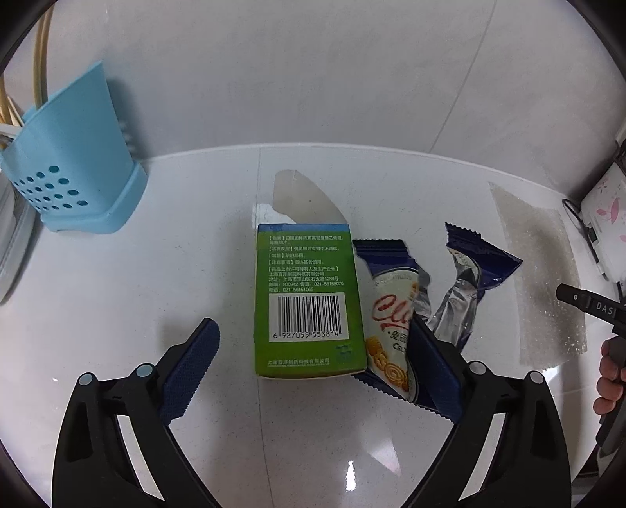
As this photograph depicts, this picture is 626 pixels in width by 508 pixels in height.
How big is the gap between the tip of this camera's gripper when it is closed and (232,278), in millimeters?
67

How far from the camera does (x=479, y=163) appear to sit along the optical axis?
0.880 feet

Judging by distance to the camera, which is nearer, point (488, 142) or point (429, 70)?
point (429, 70)

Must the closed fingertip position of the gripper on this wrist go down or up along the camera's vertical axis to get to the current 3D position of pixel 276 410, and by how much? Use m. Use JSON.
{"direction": "down", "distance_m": 0.060}

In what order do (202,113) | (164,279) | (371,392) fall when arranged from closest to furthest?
(371,392) → (164,279) → (202,113)

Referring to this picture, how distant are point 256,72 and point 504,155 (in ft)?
1.16

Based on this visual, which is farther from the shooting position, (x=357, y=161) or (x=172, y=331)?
(x=357, y=161)

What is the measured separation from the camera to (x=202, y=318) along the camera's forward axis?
148 mm

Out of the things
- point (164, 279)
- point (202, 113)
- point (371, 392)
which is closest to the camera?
point (371, 392)

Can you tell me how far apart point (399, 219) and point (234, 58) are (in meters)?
0.20

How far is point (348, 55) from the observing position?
0.496 ft

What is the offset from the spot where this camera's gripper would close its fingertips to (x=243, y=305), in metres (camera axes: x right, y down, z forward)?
(-0.045, -0.002, 0.024)

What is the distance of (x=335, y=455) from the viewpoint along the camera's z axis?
114mm

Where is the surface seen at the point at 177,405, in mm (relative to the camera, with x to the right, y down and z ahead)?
(-48, 53, 64)

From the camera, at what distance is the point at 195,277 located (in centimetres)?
16.0

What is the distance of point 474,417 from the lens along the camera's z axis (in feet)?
0.15

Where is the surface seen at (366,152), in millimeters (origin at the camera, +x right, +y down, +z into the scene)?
(59, -112, 238)

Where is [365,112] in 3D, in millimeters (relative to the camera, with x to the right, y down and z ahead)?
(55, -147, 209)

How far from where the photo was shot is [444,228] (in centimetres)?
20.1

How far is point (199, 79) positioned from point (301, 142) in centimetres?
12.5

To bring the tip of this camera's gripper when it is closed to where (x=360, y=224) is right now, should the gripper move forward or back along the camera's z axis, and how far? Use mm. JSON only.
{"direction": "forward", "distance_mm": 62}

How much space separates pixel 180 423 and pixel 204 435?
1.8 centimetres

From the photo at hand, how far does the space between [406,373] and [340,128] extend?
228 mm

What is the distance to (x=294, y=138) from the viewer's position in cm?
23.0

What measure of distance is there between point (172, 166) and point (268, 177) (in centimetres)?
10.7

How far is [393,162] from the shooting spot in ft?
0.77

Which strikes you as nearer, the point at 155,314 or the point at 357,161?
the point at 155,314
